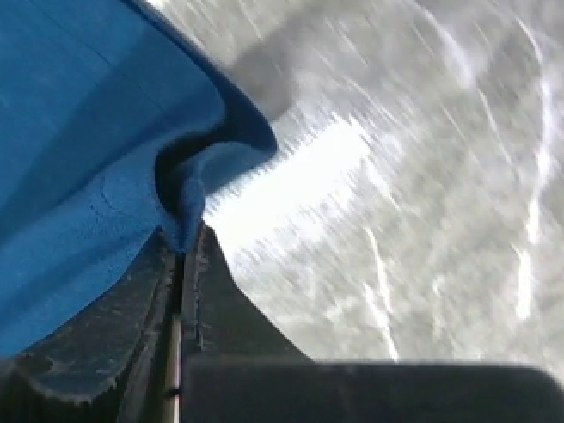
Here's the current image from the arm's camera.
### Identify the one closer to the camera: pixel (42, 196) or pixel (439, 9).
Pixel (439, 9).

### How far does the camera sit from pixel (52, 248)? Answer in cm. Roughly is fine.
~24 cm.

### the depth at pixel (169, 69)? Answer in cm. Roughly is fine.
~20 cm.

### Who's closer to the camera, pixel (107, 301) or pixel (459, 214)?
Pixel (107, 301).

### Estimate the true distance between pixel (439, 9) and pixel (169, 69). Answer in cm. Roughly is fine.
~8 cm.

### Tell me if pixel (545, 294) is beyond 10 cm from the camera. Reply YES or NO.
YES.

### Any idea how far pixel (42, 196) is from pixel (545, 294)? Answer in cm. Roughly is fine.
~17 cm.

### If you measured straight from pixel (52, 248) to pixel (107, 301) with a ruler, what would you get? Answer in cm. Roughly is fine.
~15 cm.

